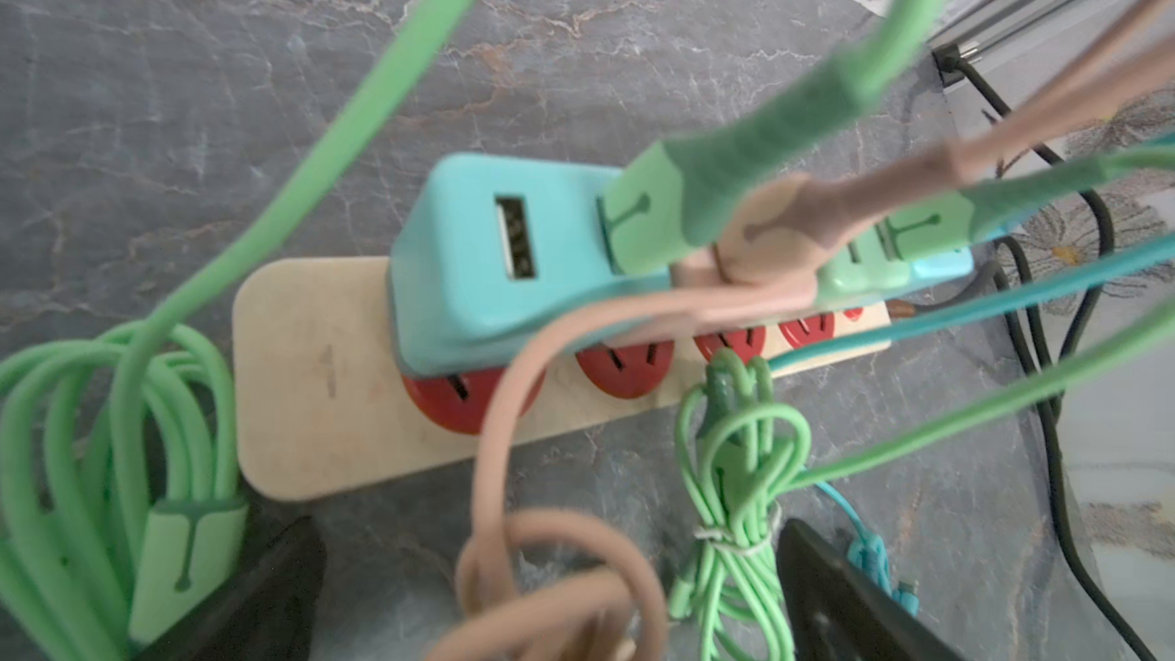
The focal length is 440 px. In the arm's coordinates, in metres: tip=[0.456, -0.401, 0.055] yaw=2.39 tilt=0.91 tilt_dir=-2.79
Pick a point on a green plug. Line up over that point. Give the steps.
Green plug: at (191, 544)
Going straight down, the gripper lands at: (489, 521)
Gap right in the image ≈ -0.065 m
Gap up in the image ≈ 0.004 m
Image right, in the arm's axes = (cos(yaw), sin(yaw)) = (cos(2.39), sin(2.39)) = (-0.731, 0.683)
Image up, in the arm's axes = (-sin(yaw), cos(yaw)) = (-0.683, -0.731)
Move = gap right × image right + gap up × image up = -0.065 × (-0.731, 0.683) + 0.004 × (-0.683, -0.731) = (0.045, -0.047) m
New position = tip + move = (0.456, -0.401) + (0.045, -0.047) = (0.501, -0.448) m
Distance to move = √(0.045² + (-0.047)²) = 0.065 m
Already lined up (within 0.02 m)? 0.065 ≥ 0.02, so no
